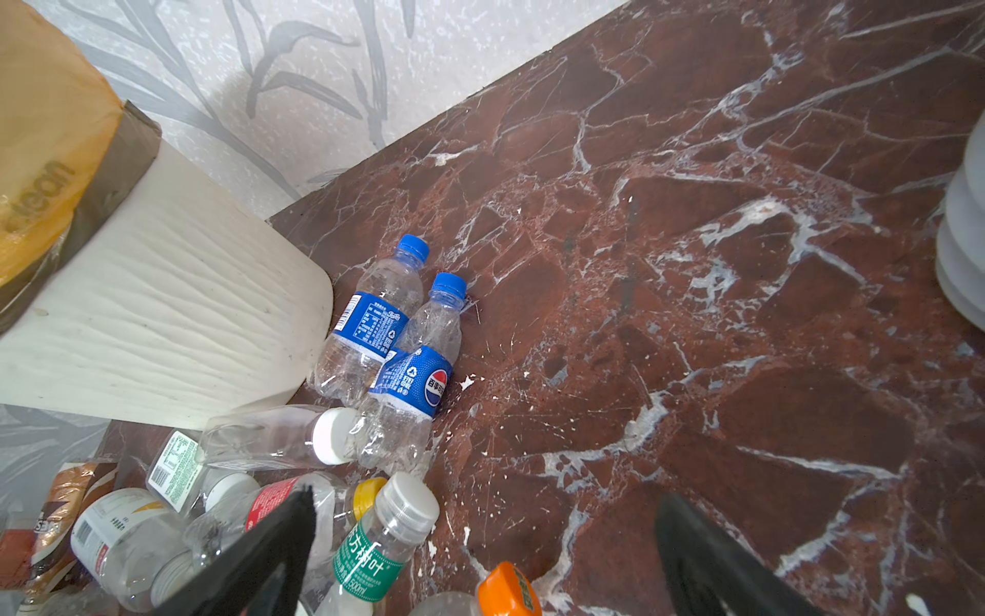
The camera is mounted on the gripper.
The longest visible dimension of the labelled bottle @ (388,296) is 16 centimeters.
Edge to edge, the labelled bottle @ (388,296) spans 5 centimeters.
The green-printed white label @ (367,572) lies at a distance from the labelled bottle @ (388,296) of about 19 centimeters.
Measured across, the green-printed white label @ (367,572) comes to 4 centimeters.
